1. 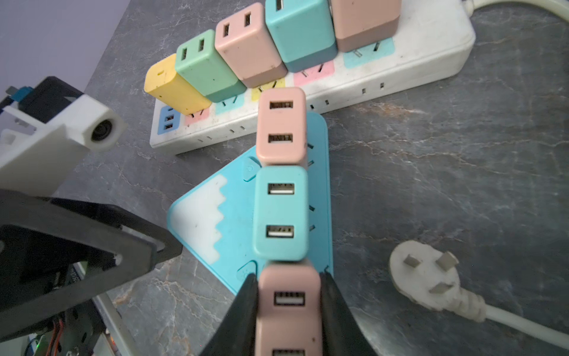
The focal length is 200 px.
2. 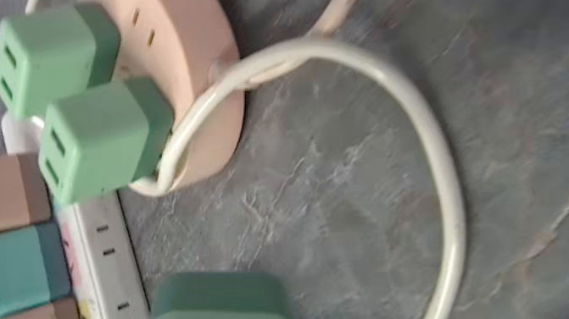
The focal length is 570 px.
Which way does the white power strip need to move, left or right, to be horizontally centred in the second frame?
Right.
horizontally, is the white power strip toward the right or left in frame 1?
Right.
